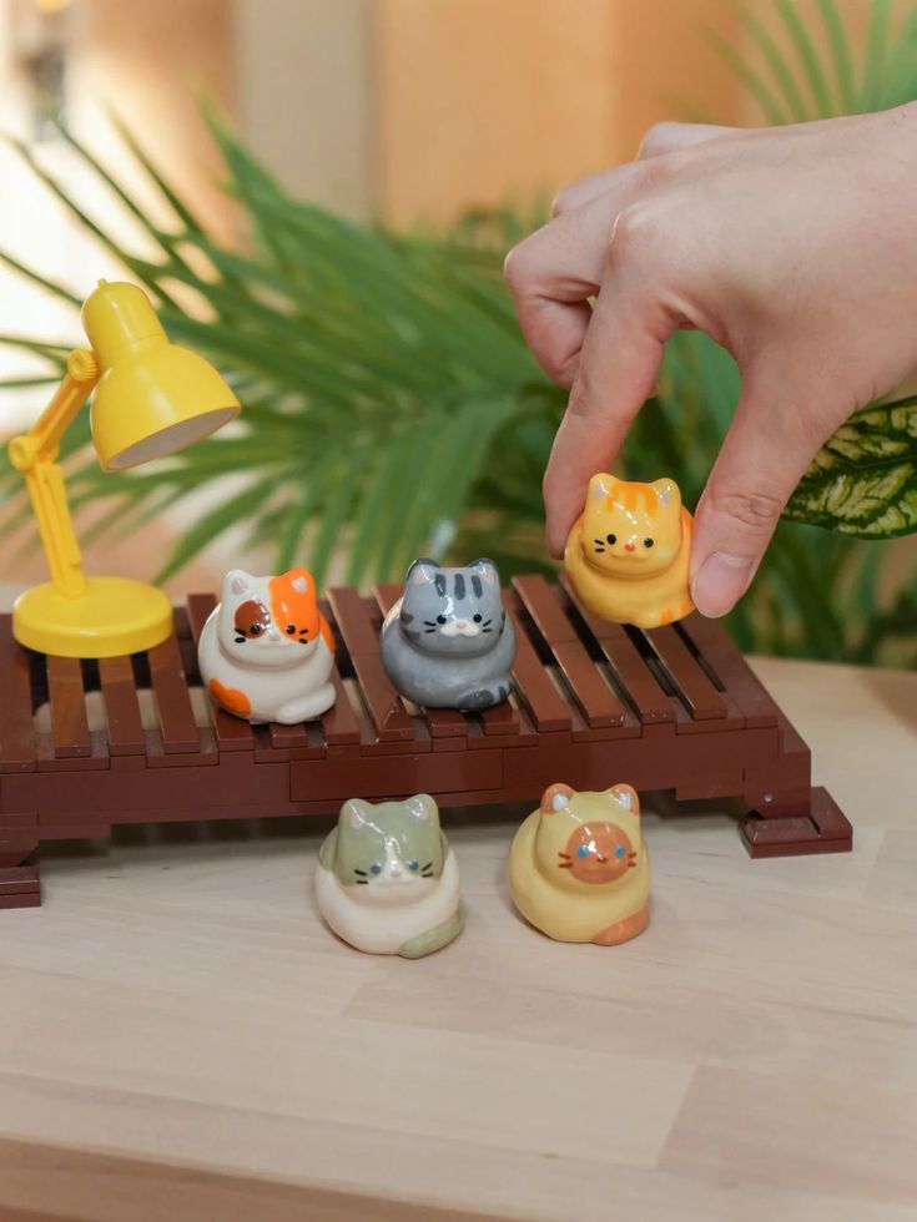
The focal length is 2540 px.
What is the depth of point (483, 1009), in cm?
50.0
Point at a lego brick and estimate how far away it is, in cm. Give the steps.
Pixel: (397, 776)
Opposite edges: (290, 783), (514, 753)
Apparent size = sqrt((514 - 290)**2 + (783 - 753)**2) = 226 px
True size ~ 4.8 cm
Depth = focal length * true size / apparent size = 2540 * 4.8 / 226 = 53.9 cm
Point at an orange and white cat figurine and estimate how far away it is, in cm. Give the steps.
Pixel: (631, 553)
Opposite edges: (623, 480), (640, 627)
Apparent size = sqrt((640 - 623)**2 + (627 - 480)**2) = 148 px
True size ~ 3.2 cm
Depth = focal length * true size / apparent size = 2540 * 3.2 / 148 = 54.9 cm
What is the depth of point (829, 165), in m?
0.524
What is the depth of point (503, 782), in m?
0.542
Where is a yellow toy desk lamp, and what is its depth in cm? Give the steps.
Pixel: (121, 438)
Opposite edges: (69, 655), (147, 299)
Apparent size = sqrt((147 - 69)**2 + (655 - 299)**2) = 364 px
True size ~ 7.8 cm
Depth = focal length * true size / apparent size = 2540 * 7.8 / 364 = 54.4 cm
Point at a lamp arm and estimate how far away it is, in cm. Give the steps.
Pixel: (51, 473)
Opposite edges: (59, 592), (71, 353)
Apparent size = sqrt((71 - 59)**2 + (592 - 353)**2) = 239 px
True size ~ 5.4 cm
Depth = focal length * true size / apparent size = 2540 * 5.4 / 239 = 57.4 cm
